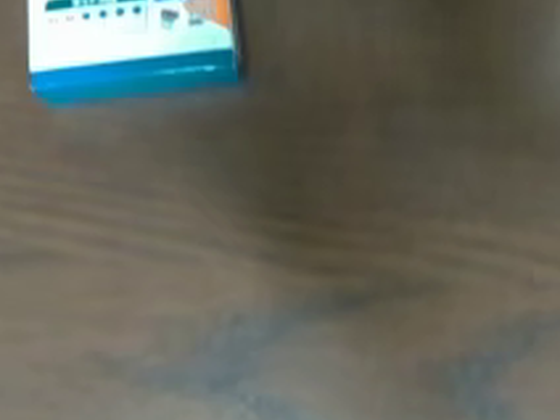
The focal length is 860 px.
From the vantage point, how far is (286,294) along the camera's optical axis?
1.053 feet

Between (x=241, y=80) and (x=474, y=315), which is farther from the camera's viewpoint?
(x=241, y=80)

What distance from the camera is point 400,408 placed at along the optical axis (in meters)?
0.310

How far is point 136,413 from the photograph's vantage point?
1.048 ft

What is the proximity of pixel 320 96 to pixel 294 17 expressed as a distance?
3.5cm

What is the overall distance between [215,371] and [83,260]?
2.55 inches

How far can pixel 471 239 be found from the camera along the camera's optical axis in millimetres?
317

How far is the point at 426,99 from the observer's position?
328 mm

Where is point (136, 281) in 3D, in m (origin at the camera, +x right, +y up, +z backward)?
(-0.052, -0.026, -0.327)

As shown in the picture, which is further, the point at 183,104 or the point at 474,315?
the point at 183,104

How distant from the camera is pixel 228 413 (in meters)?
0.316

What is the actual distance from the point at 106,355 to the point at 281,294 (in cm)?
6.7

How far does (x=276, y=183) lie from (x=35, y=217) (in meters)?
0.091

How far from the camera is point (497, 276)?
314mm

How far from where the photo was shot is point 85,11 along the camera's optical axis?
32.5cm

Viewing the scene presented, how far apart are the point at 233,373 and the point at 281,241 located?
0.051 metres

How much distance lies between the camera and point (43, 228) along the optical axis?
1.097 ft

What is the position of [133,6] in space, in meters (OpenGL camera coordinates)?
(-0.054, 0.076, -0.323)

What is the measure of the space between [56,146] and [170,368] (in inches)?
3.77

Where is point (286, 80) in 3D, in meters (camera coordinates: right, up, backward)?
(0.003, 0.051, -0.335)
